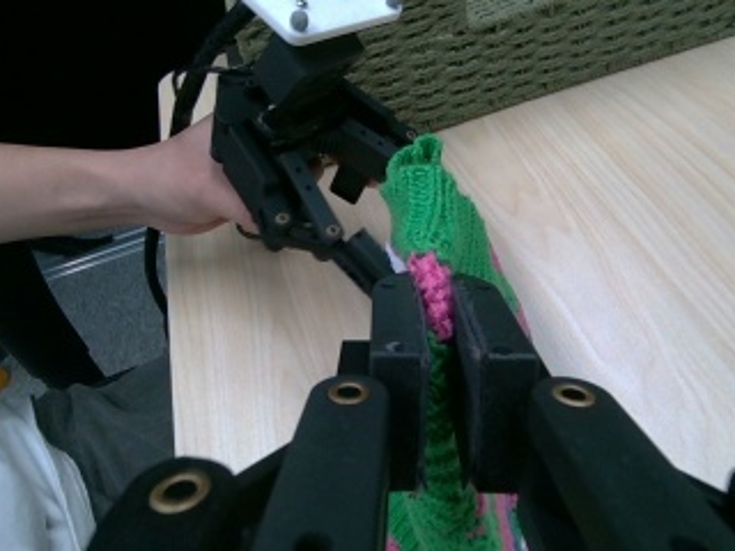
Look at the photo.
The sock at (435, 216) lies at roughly 133 mm from the camera.
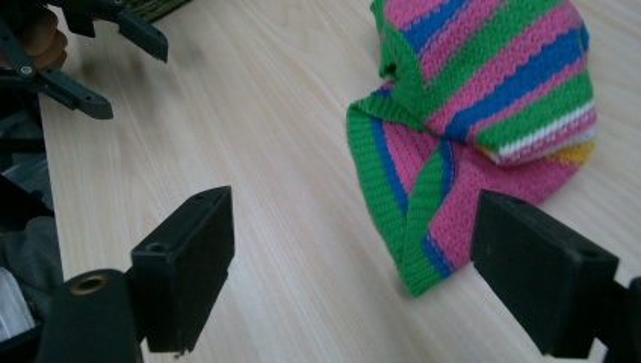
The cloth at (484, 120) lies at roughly 161 mm from the camera.
